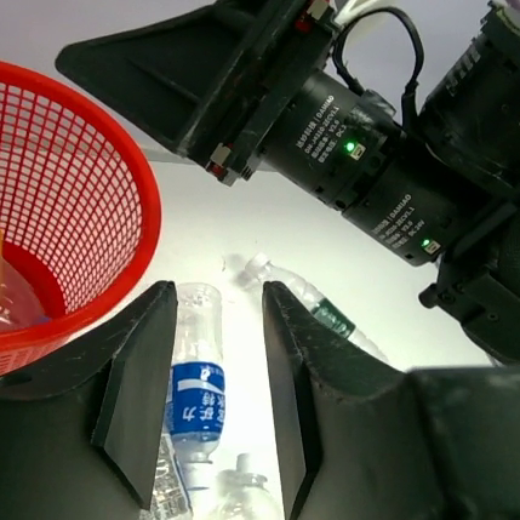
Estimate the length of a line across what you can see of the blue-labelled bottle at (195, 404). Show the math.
Physical size ≈ 21.1 cm
Edges: (195, 284), (195, 490)
Apparent size = 490 − 284 = 206 px
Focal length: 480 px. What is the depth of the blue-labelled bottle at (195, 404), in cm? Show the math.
Distance from the camera = focal length × physical size ÷ apparent size = 480 × 21.1 ÷ 206 = 49.2 cm
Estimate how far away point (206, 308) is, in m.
0.533
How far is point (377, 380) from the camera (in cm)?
7.2
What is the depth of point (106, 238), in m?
0.421
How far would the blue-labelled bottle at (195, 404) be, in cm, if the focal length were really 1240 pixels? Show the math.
Distance from the camera = focal length × physical size ÷ apparent size = 1240 × 21.1 ÷ 206 = 127.0 cm
